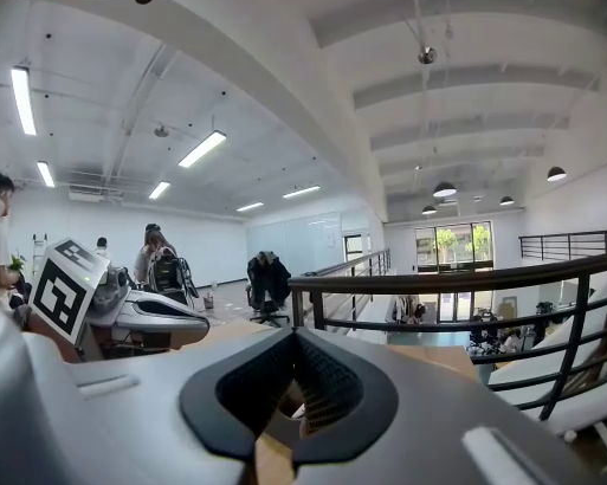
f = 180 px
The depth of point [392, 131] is 134.0 inches.
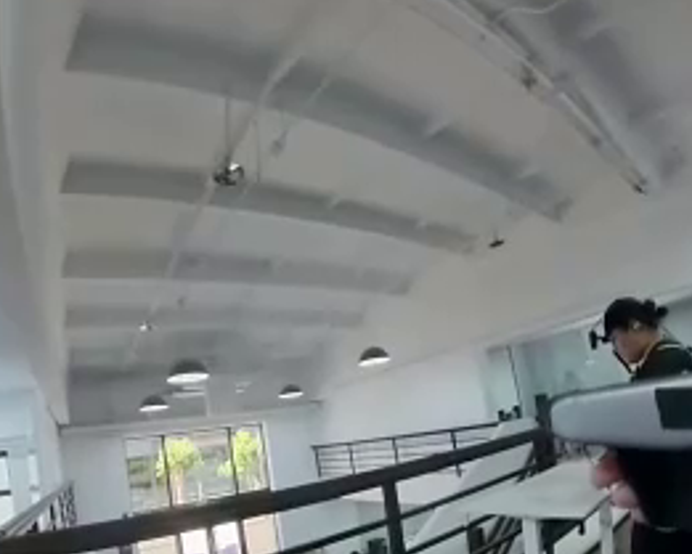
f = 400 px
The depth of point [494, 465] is 162.0 inches.
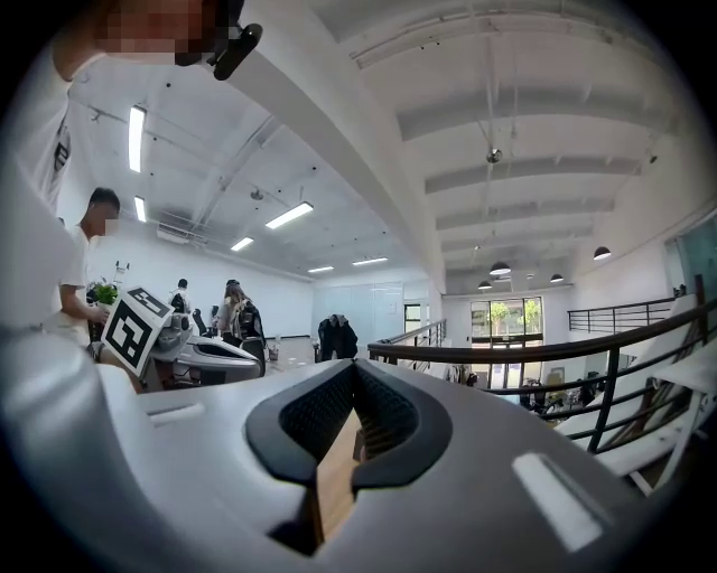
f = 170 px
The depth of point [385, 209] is 57.3 inches.
